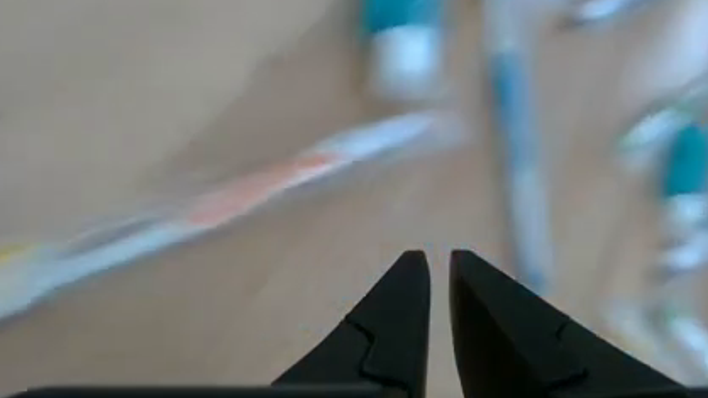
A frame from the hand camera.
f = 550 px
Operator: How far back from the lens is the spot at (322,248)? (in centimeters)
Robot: Maybe 18.5 cm.
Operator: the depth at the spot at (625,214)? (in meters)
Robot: The spot at (625,214) sits about 0.298 m away.
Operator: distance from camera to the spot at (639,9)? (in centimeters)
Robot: 36.2 cm from the camera.
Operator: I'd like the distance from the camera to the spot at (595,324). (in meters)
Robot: I'd estimate 0.260 m.
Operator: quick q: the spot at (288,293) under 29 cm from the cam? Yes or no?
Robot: Yes
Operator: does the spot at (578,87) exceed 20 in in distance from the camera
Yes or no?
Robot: No
